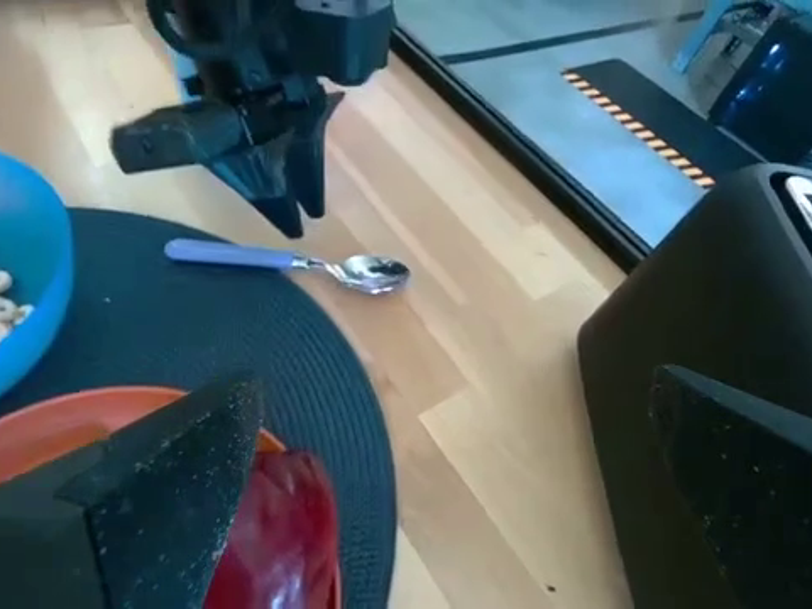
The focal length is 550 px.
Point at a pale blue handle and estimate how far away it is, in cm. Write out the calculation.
Pixel: (227, 254)
Edges: (166, 248), (294, 258)
Size in the image = √((294 - 166)² + (258 - 248)²) = 128 px
Real size ≈ 8.3 cm
Depth = focal length × real size / size in the image = 550 × 8.3 / 128 = 35.7 cm
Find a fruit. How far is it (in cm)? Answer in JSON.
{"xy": [288, 525], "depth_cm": 21.6}
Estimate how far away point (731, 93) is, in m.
2.619
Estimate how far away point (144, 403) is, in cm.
27.8
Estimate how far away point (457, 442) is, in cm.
33.7
